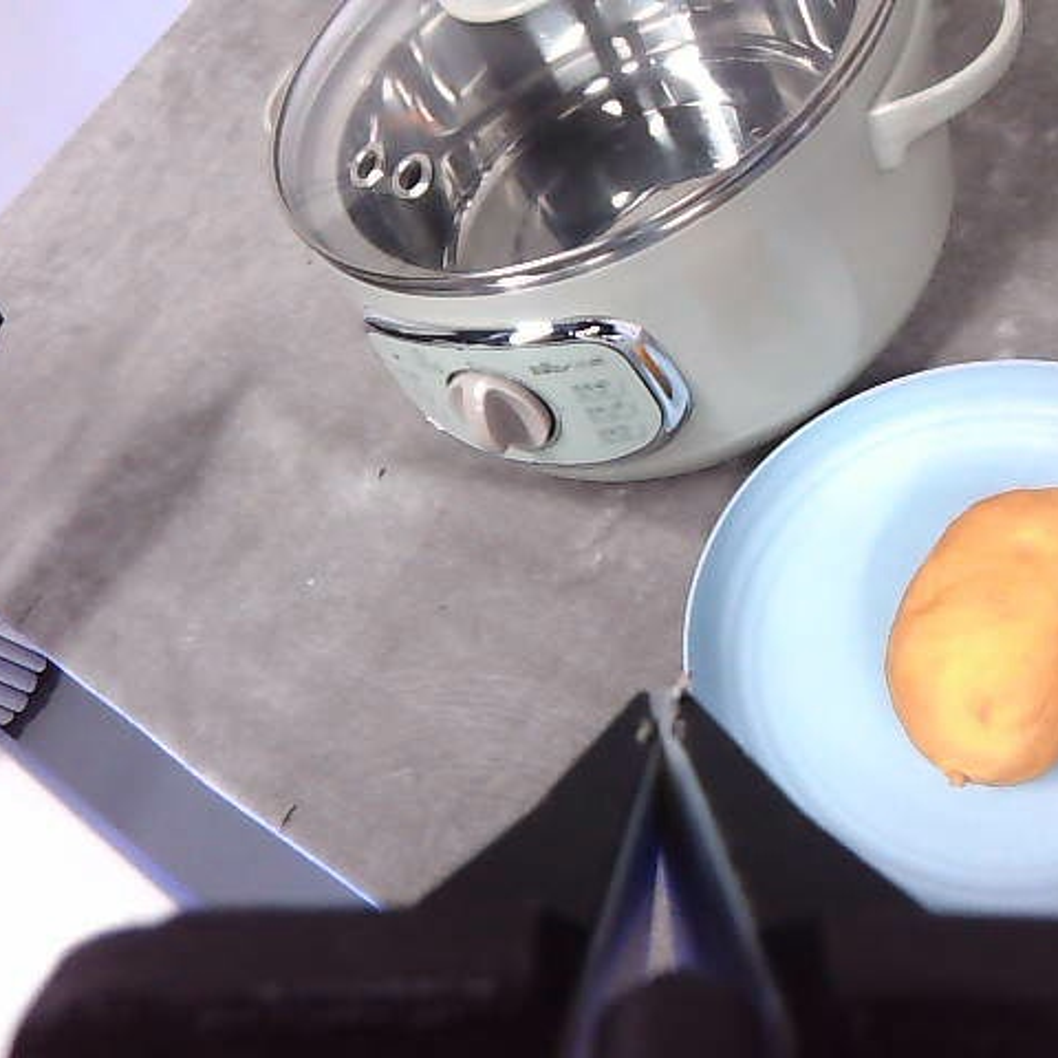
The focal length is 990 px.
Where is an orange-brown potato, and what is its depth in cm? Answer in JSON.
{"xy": [1003, 631], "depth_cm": 28.1}
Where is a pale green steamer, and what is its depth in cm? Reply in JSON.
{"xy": [757, 289], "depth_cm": 32.6}
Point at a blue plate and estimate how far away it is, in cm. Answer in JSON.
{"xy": [801, 574], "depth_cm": 37.3}
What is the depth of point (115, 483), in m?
0.540
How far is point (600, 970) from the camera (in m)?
0.082
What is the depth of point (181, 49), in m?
0.771
